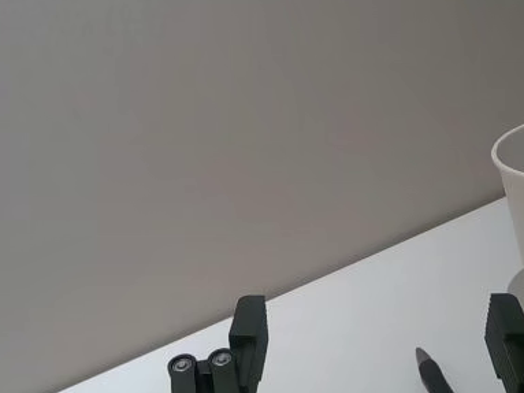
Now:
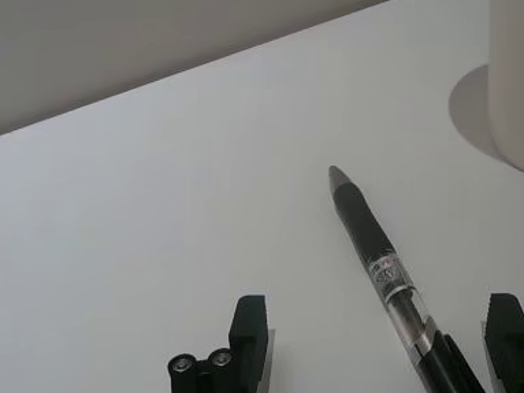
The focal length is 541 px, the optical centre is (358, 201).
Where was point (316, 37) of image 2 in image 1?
[407, 248]
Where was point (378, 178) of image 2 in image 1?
[453, 355]
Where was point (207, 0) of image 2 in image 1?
[328, 231]
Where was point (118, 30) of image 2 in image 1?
[269, 257]
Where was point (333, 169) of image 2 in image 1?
[418, 349]
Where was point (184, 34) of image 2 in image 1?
[312, 255]
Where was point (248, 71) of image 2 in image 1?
[358, 278]
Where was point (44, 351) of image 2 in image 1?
out of view
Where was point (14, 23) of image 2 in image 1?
[206, 259]
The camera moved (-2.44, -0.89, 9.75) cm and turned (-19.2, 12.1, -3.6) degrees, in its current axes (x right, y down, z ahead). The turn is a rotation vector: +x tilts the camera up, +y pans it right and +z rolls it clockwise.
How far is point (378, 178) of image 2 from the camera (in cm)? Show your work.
Same point in image 1: (453, 355)
Lens distortion: small
Without the rotation = (453, 355) rotated by (19.2, -12.1, 3.6) degrees = (332, 170)
Shift in x = 332 - 378 = -46 px
Pixels from centre = 332 - 358 = -26 px
Depth = (focal length × move right - pixels from centre × move ahead) / shift = (541 × (-2.44) - (-26) × 9.75) / (-46) = (-1320.04 - (-253.5)) / (-46) = -1066.54 / (-46) = 23.2 cm
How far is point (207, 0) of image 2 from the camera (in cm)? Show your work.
Same point in image 1: (328, 231)
Lens distortion: small
Without the rotation = (328, 231) rotated by (19.2, -12.1, 3.6) degrees = (210, 37)
Shift in y = 37 - 0 = 37 px
Pixels from centre = 37 - 201 = -164 px
Depth = (focal length × move down - pixels from centre × move ahead) / shift = (541 × (-0.89) - (-164) × 9.75) / 37 = (-481.49 - (-1599)) / 37 = 1117.51 / 37 = 30.2 cm
